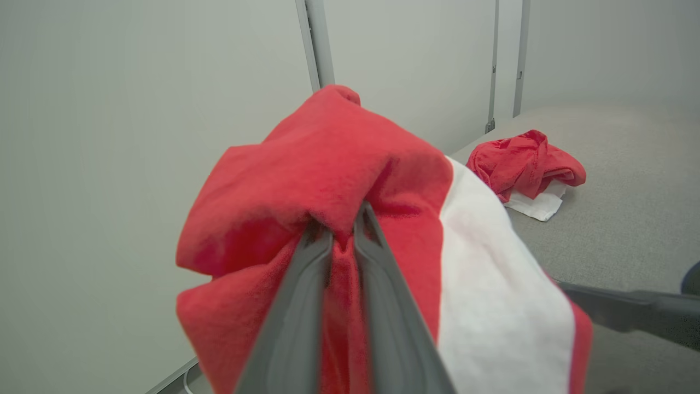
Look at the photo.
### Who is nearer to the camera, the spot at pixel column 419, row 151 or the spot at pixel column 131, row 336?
The spot at pixel column 419, row 151.

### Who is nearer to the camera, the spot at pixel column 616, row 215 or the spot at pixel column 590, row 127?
The spot at pixel column 616, row 215.

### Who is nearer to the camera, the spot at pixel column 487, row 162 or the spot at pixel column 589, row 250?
The spot at pixel column 589, row 250.

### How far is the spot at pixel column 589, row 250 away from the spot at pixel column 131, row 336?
Approx. 81.2 cm.

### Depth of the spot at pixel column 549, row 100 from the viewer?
Approx. 114.4 cm.

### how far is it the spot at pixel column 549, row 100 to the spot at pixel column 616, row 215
Approx. 99.2 cm.

